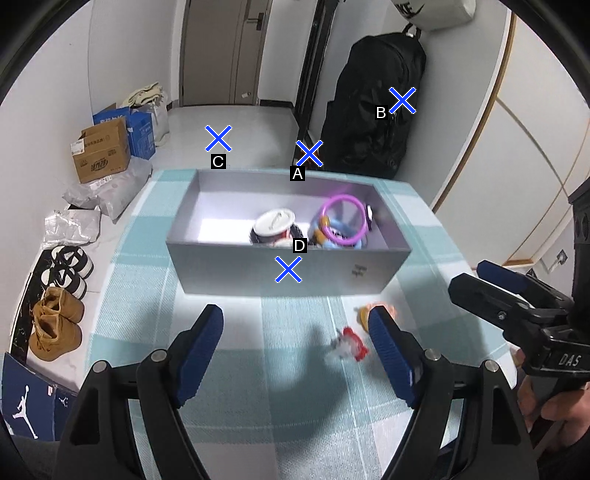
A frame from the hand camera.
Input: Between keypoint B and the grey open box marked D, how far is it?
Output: About 45.1 centimeters apart.
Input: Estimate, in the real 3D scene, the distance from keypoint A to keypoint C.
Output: approx 66.5 centimeters
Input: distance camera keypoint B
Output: Maybe 36.2 centimeters.
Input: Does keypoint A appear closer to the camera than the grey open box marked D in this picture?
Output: No
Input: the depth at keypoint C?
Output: The depth is 134.2 centimeters.
